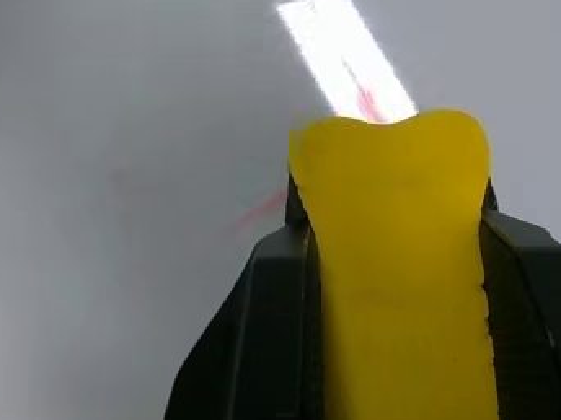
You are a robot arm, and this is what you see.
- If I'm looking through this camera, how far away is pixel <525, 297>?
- Approximately 71 mm.
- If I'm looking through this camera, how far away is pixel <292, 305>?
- Approximately 71 mm.
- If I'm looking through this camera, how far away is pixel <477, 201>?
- Approximately 95 mm.
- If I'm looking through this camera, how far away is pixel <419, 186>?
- Approximately 95 mm.
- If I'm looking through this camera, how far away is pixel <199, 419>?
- Approximately 63 mm.
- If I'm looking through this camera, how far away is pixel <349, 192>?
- Approximately 95 mm.
